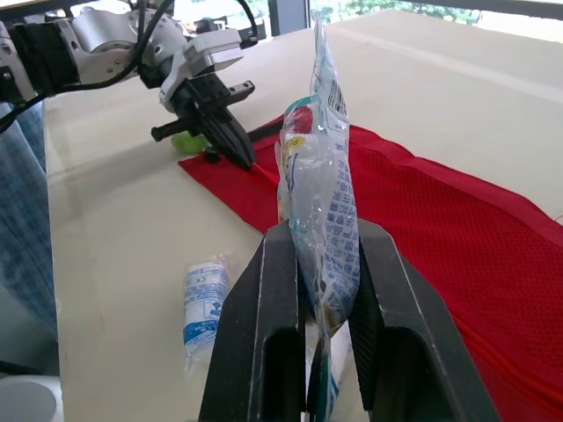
camera range to point (193, 383) ... 20 cm
point (505, 386) camera distance ... 17 cm
point (504, 75) camera distance ... 48 cm
camera-to-point (84, 360) distance ... 22 cm
point (446, 212) distance to camera ... 27 cm
point (517, 215) camera range ... 26 cm
point (478, 207) depth from viewpoint ... 27 cm
